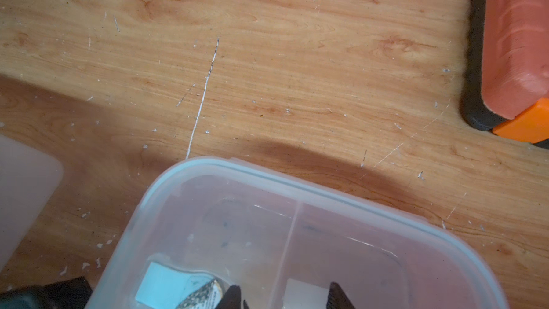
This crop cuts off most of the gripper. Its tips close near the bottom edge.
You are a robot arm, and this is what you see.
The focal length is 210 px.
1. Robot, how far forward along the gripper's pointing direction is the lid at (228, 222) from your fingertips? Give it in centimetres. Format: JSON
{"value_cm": 8.0}
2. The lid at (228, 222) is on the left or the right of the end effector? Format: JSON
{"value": "left"}
